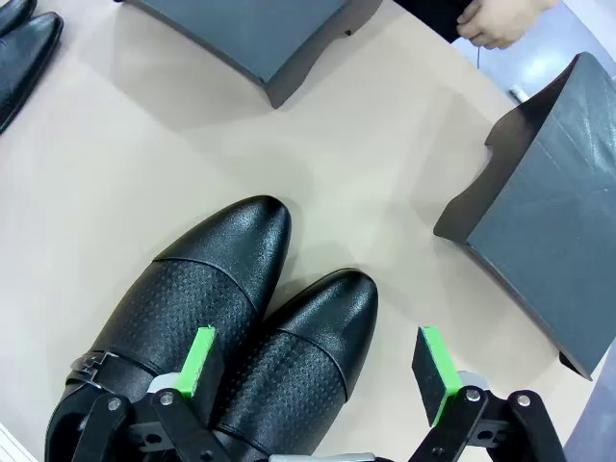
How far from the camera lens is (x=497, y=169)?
0.821 feet

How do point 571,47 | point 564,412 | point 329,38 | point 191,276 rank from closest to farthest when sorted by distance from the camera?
point 191,276, point 329,38, point 564,412, point 571,47

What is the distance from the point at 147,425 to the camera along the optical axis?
82mm

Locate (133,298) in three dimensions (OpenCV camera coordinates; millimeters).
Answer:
(-110, 38, 198)

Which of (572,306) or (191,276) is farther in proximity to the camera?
(572,306)

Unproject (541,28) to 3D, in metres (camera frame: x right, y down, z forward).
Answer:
(1.340, -1.207, 1.426)

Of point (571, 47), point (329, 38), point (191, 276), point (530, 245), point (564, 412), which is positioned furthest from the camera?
point (571, 47)

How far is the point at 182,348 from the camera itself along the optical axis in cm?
17.9

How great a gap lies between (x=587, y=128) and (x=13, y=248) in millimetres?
499

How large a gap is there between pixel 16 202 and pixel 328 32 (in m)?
0.299

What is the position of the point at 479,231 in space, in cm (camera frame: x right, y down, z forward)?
(11.9, -0.4, 22.4)

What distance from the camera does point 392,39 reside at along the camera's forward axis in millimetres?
310

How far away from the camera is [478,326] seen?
27.8 cm

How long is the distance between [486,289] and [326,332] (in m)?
0.164

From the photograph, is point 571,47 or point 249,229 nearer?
point 249,229

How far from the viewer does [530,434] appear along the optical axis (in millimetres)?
68

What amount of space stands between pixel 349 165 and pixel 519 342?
232mm

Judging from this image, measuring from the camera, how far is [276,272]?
23.3 cm

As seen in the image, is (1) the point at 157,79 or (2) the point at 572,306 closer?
(2) the point at 572,306

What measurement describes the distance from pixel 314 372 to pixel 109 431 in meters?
0.146

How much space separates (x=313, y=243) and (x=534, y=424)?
209 mm

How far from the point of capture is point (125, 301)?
7.93 inches

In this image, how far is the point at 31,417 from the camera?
0.202 metres
